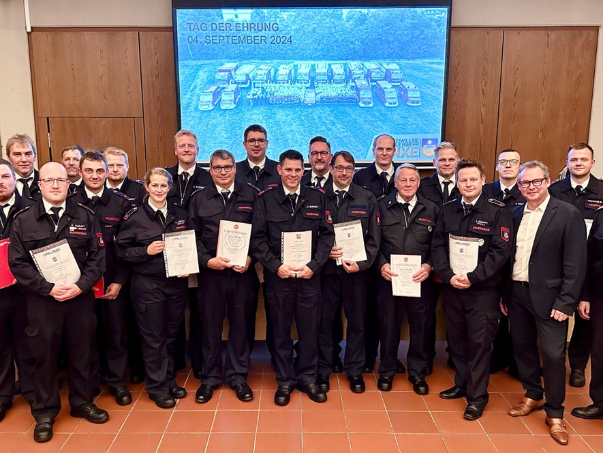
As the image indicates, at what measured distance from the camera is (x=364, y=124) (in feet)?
21.5

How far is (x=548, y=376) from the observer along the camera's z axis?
3455 millimetres

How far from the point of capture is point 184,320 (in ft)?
13.7

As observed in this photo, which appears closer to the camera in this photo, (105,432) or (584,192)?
(105,432)

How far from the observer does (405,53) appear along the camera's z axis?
20.7ft

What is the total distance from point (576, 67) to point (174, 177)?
529cm

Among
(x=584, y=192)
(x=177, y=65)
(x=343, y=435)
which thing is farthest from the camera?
(x=177, y=65)

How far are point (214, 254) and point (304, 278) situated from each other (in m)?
0.69

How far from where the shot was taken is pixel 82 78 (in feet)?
20.8

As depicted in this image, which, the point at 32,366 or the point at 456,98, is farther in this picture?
the point at 456,98

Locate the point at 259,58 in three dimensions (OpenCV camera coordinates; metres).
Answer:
(-0.54, -2.13, 6.32)

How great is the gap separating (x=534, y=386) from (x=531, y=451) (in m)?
0.58

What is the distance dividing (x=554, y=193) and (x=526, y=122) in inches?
102

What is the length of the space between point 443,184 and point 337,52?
107 inches

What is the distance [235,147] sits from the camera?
21.4 feet

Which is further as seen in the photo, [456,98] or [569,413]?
[456,98]

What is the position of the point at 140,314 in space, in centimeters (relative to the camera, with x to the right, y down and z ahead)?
(-120, 66, 368)

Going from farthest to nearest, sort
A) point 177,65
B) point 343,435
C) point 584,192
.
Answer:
point 177,65 → point 584,192 → point 343,435

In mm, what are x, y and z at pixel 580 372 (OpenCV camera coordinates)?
(2344, 1231, 4264)

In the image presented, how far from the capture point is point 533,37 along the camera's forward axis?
252 inches

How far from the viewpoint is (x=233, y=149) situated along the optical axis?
651cm

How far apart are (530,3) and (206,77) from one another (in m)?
4.20

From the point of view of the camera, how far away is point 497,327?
3.61 meters
